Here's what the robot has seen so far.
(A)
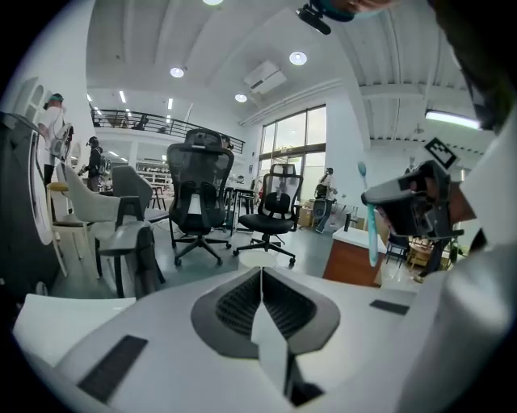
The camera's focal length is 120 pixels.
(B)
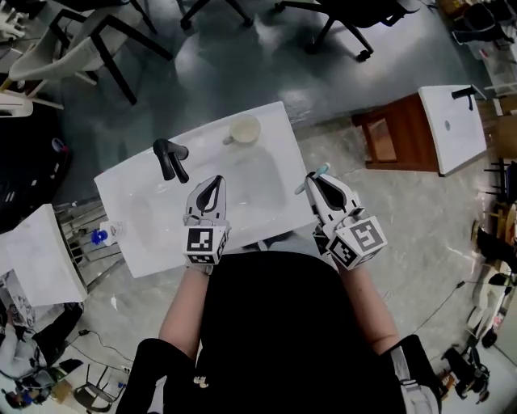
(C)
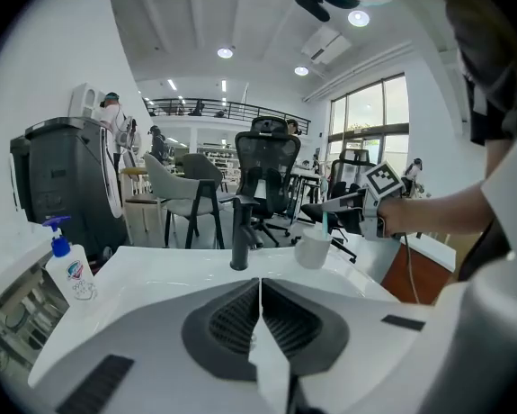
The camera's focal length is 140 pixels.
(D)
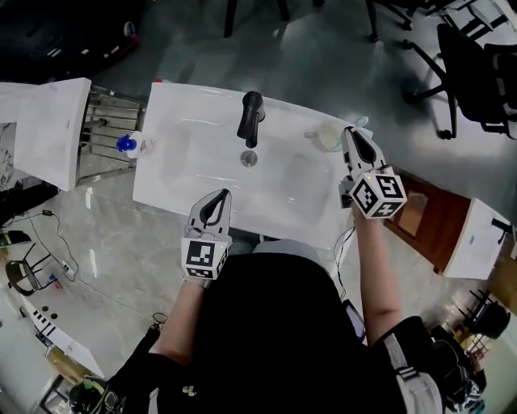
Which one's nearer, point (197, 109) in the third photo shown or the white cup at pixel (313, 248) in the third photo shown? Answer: white cup at pixel (313, 248) in the third photo shown
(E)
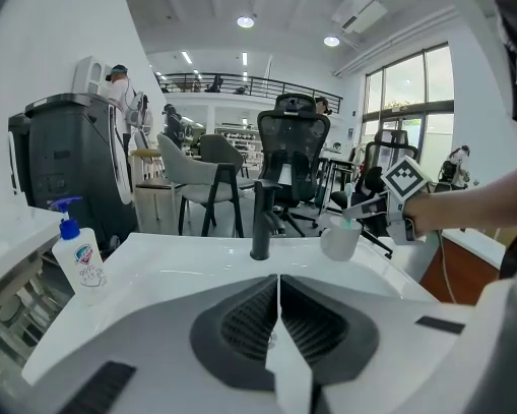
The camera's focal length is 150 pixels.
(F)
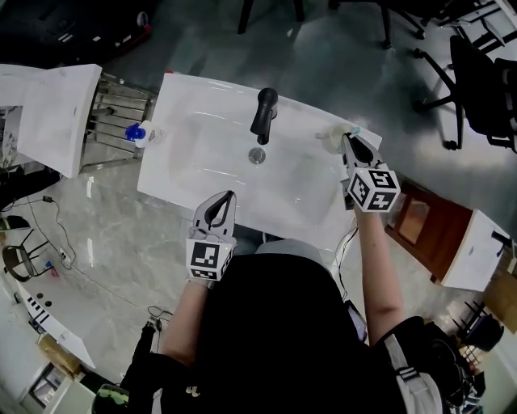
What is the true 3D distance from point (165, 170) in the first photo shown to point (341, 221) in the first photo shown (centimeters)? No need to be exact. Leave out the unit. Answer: 661
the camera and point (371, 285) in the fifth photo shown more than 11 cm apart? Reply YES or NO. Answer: YES.
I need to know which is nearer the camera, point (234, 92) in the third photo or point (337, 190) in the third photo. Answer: point (337, 190) in the third photo
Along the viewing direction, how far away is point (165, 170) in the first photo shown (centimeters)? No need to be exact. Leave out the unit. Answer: 432
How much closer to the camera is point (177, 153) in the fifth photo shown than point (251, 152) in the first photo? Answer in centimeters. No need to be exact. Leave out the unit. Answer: 509
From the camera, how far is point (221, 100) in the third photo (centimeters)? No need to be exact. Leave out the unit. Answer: 498
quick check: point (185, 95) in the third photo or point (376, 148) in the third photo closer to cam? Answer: point (376, 148) in the third photo
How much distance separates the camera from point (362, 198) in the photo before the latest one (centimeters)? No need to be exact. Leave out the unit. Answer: 121
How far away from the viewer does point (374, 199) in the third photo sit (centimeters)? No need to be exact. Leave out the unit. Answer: 22
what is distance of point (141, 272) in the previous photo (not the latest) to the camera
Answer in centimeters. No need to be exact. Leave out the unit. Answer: 26
